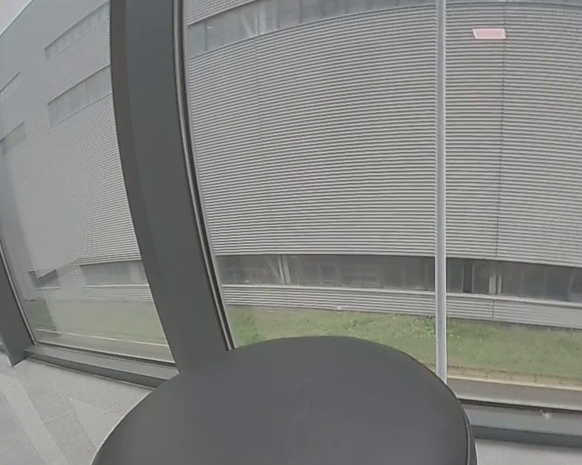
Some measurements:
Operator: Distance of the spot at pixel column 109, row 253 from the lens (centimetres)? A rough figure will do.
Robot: 130 cm
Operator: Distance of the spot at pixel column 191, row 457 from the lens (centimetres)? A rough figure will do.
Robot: 25 cm
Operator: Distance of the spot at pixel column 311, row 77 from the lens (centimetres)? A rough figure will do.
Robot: 83 cm
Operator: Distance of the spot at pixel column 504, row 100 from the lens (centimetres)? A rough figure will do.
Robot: 63 cm
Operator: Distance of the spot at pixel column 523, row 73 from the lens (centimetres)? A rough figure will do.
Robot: 60 cm
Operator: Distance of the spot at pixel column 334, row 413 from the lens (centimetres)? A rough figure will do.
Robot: 26 cm
